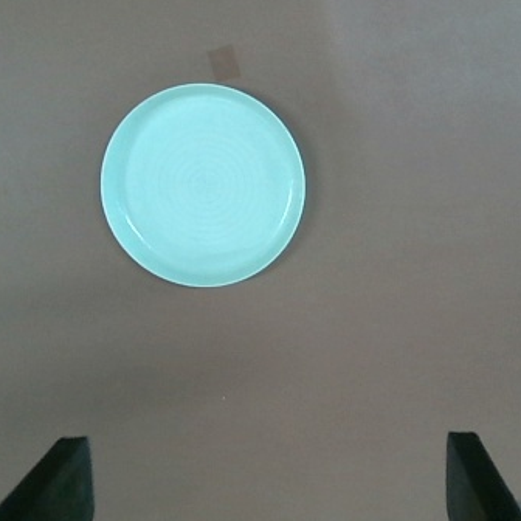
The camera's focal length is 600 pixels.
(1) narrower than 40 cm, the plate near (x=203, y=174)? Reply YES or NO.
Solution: YES.
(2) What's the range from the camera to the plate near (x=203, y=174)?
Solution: 22.0 in.
